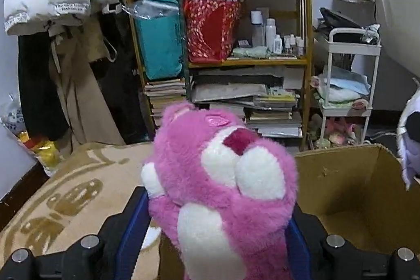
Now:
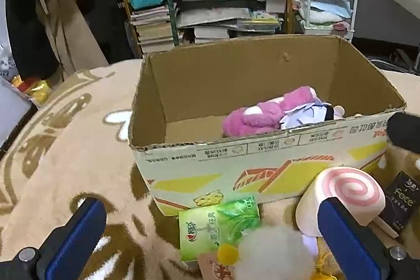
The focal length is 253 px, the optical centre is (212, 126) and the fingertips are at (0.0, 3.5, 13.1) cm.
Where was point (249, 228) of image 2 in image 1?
out of view
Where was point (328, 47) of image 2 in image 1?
[366, 158]
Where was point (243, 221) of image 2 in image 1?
out of view
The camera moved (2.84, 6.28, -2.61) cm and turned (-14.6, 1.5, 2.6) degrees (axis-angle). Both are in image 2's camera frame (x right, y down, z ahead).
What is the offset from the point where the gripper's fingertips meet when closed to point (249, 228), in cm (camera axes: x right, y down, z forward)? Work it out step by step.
In image 1: out of view, so can't triangulate
Depth ≈ 20.6 cm
Right of the camera ≈ 3.3 cm
Down from the camera ≈ 8.8 cm
From the fingertips = (right, down, depth) - fingertips = (3.3, 8.8, 20.6) - (0.0, 3.5, 13.1) = (3.3, 5.3, 7.5) cm
Between the fingers? no
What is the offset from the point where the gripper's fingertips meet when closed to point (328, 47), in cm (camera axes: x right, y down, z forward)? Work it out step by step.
In image 1: (366, 158)
Lens distortion: too large to triangulate
Depth ≈ 28.8 cm
Right of the camera ≈ 14.9 cm
Down from the camera ≈ -10.1 cm
From the fingertips = (right, down, depth) - fingertips = (14.9, -10.1, 28.8) - (0.0, 3.5, 13.1) = (14.9, -13.6, 15.7) cm
Between the fingers? no
